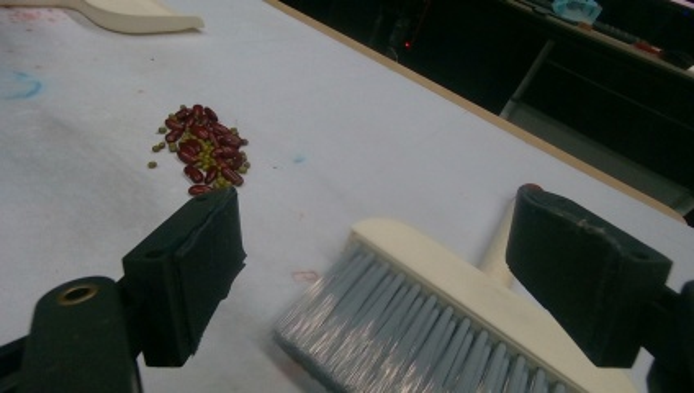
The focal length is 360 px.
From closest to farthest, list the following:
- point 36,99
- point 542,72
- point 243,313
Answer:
point 243,313 < point 36,99 < point 542,72

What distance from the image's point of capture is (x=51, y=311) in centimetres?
5.7

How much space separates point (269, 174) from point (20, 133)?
0.148 m

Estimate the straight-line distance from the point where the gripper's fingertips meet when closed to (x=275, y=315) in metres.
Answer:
0.089

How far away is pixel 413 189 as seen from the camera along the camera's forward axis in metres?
0.285

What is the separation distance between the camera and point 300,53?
0.443 meters

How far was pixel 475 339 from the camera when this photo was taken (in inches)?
6.75

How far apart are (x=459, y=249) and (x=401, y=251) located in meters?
0.071

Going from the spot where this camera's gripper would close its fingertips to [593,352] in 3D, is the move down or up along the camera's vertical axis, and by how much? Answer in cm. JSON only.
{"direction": "down", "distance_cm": 2.5}

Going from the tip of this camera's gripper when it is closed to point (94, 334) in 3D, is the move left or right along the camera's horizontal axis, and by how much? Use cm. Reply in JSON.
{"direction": "left", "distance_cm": 4.6}

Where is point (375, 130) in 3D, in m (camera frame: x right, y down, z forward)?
(0.028, -0.063, 0.342)

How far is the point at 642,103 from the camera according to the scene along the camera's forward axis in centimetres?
132.9

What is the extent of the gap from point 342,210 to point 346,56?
0.309 metres

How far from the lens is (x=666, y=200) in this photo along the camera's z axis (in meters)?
1.407

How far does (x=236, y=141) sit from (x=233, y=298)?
0.420ft

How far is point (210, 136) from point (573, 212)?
0.772 feet

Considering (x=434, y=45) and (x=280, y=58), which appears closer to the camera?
(x=280, y=58)

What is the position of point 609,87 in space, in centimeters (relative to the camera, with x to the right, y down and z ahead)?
(101.8, -42.0, 136.4)

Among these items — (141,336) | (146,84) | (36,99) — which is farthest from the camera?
(146,84)

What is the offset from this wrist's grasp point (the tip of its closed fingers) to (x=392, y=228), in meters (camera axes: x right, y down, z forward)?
(0.018, 0.012, 0.094)

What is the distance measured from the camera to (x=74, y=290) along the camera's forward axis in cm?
6.2

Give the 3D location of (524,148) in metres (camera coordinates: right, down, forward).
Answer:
(0.206, -0.055, 0.409)

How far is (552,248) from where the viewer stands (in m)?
0.081

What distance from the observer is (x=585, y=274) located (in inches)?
2.87

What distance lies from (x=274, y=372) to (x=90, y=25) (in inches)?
14.83

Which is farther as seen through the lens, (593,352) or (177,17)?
(177,17)

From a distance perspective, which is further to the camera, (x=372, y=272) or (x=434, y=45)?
(x=434, y=45)
